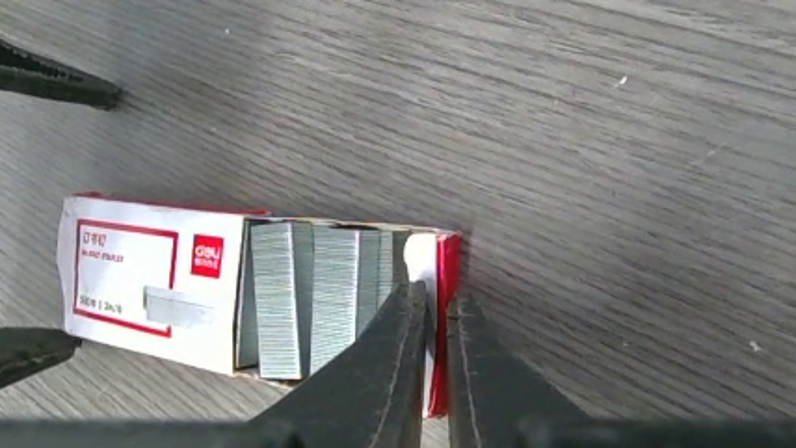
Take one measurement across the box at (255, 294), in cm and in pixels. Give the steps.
Physical span ≈ 3.8 cm
Edges: (247, 375), (264, 213)
Apparent span = sqrt((264 - 247)^2 + (375 - 213)^2) = 163 px
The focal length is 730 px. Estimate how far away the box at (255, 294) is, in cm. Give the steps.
Depth = focal length * physical span / apparent span = 730 * 3.8 / 163 = 17.0 cm
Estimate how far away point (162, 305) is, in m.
0.180
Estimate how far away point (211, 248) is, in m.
0.172
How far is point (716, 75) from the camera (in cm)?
12.9
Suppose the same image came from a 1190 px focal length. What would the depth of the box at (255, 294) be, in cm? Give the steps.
Depth = focal length * physical span / apparent span = 1190 * 3.8 / 163 = 27.7 cm
